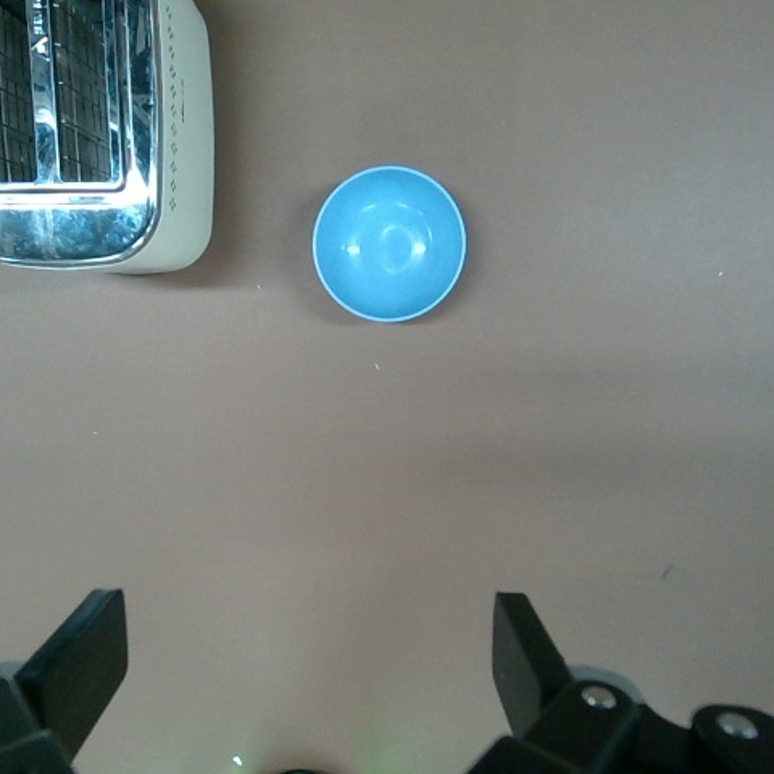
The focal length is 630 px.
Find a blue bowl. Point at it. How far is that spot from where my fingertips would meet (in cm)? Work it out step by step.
Where the fingertips would meet: pixel (309, 630), depth ≈ 16.4 cm
Blue bowl: pixel (387, 245), depth ≈ 59.3 cm
Ahead = object depth − fingertip depth = 59.3 − 16.4 = 42.9 cm
Right of the fingertips ≈ 4.8 cm
Down from the fingertips ≈ -20.3 cm
Distance = √(ahead² + right² + down²) = √(42.9² + 4.8² + (-20.3)²) = 47.7 cm
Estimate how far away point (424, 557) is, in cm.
64.9
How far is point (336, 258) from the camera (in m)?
0.582
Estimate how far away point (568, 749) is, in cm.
9.0
